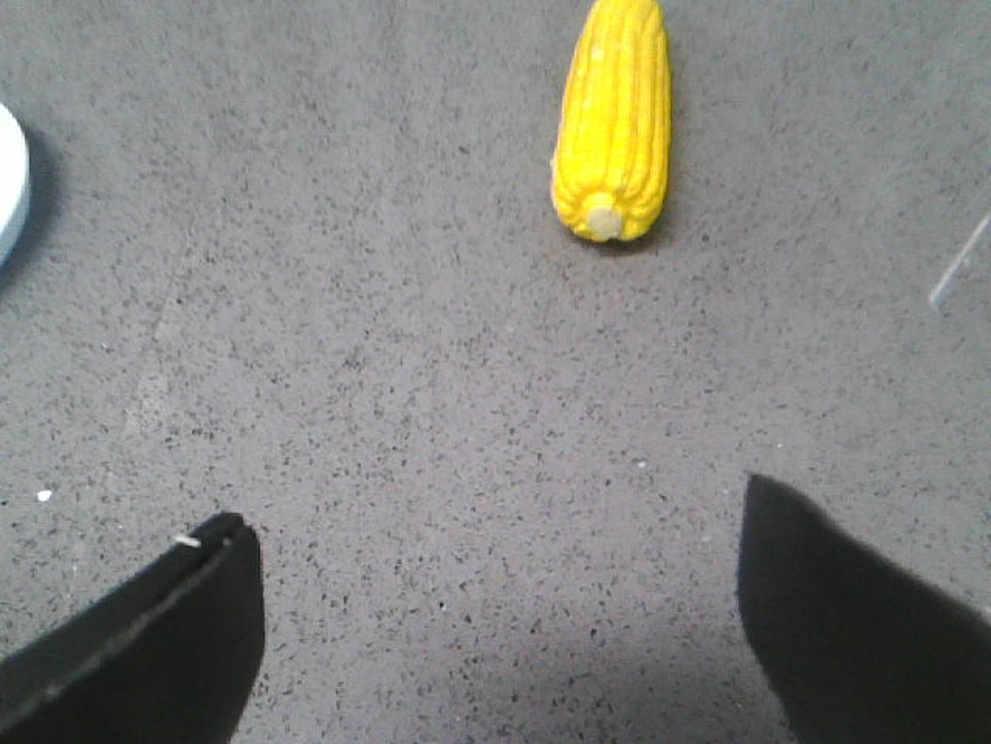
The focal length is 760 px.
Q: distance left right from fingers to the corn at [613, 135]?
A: Right: 1.9 inches
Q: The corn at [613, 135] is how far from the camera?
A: Roughly 12.7 inches
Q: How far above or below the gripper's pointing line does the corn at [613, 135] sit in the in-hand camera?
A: Up: 1.7 inches
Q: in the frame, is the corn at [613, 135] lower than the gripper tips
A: No
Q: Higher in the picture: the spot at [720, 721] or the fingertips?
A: The fingertips
